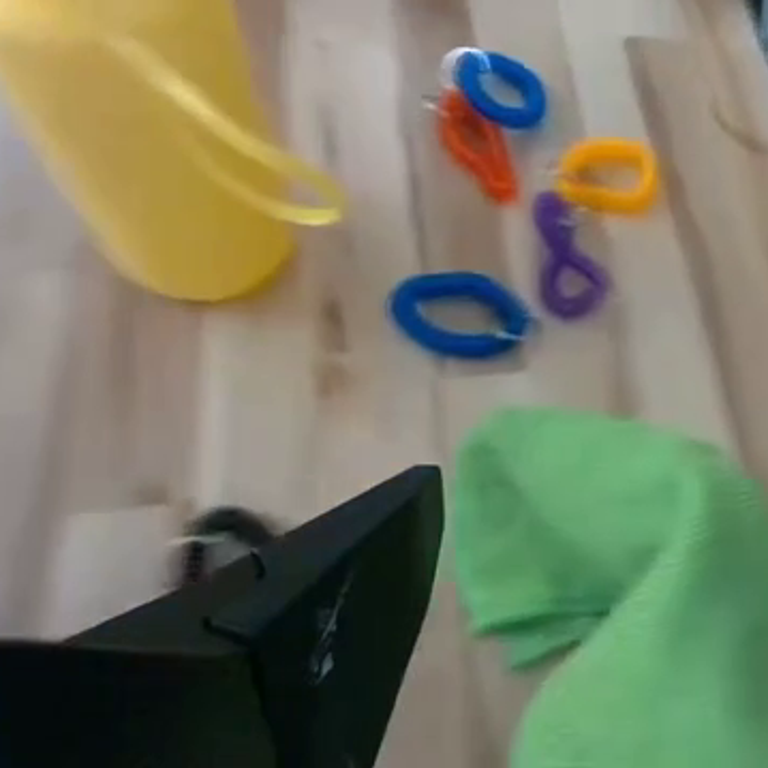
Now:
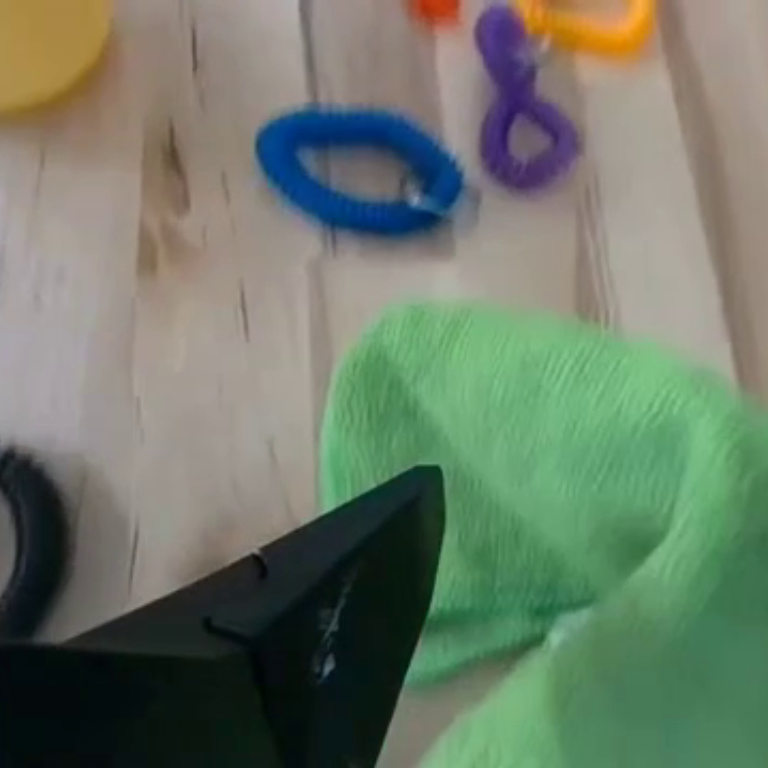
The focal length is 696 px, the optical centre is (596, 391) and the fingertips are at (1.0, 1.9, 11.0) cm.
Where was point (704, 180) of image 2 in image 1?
[703, 299]
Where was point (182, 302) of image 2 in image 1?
[349, 414]
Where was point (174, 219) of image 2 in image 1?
[339, 358]
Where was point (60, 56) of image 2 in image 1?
[264, 259]
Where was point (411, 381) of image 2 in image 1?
[504, 462]
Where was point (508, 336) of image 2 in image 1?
[565, 425]
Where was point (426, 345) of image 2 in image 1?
[513, 436]
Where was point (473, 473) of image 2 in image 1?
[549, 522]
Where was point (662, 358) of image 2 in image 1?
[665, 439]
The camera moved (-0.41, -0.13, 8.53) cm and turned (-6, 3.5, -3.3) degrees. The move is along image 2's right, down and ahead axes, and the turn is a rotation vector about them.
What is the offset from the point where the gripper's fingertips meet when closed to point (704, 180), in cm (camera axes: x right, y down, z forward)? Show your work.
Match in image 1: (703, 299)
Lens distortion: small
With the camera's turn undone = (703, 299) rotated by (6, -3.5, 3.3) degrees = (669, 230)
Disparity in y = 230 - 180 = 50 px
Pixels from centre = 230 - 391 = -161 px
Depth = (focal length · move down - pixels from centre · move ahead) / disparity = (696 · (-0.13) - (-161) · 8.53) / 50 = (-90.48 - (-1373.33)) / 50 = 1282.85 / 50 = 25.7 cm
Right of the camera = (x - centre x) · depth / focal length = (704 - 596) · 25.7 / 696 = 4.0 cm
Down from the camera = (y - centre y) · depth / focal length = (180 - 391) · 25.7 / 696 = -7.8 cm
From the fingertips = (right, down, depth) - fingertips = (4.0, -7.8, 25.7) - (1.0, 1.9, 11.0) = (3.0, -9.7, 14.7) cm
Would closing now pinch that exact spot? no
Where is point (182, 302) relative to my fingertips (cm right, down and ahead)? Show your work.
Match in image 1: (349, 414)
Lens distortion: small
With the camera's turn undone = (349, 414) rotated by (6, -3.5, 3.3) degrees = (300, 325)
Disparity in x = 300 - 182 = 118 px
Pixels from centre = 300 - 596 = -296 px
Depth = (focal length · move right - pixels from centre · move ahead) / disparity = (696 · (-0.41) - (-296) · 8.53) / 118 = (-285.36 - (-2524.88)) / 118 = 2239.52 / 118 = 19.0 cm
Right of the camera = (x - centre x) · depth / focal length = (182 - 596) · 19.0 / 696 = -11.3 cm
Down from the camera = (y - centre y) · depth / focal length = (302 - 391) · 19.0 / 696 = -2.4 cm
From the fingertips = (right, down, depth) - fingertips = (-11.3, -2.4, 19.0) - (1.0, 1.9, 11.0) = (-12.3, -4.3, 8.0) cm
Would closing now pinch that exact spot? no
